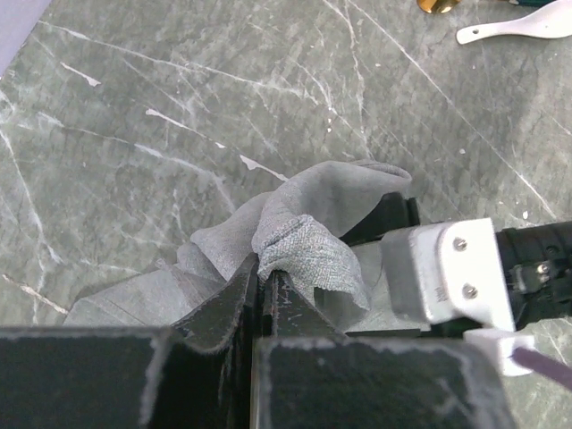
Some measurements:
If you stretched a string from point (203, 221) straight to point (194, 62), how long would it be? Roughly is fine. Write numbers in words.
Eighteen centimetres

Can you see the white spoon? (yes/no)
Yes

Distance of point (483, 221) from the lens? Roughly is fine. Write numbers in words.
Seventeen centimetres

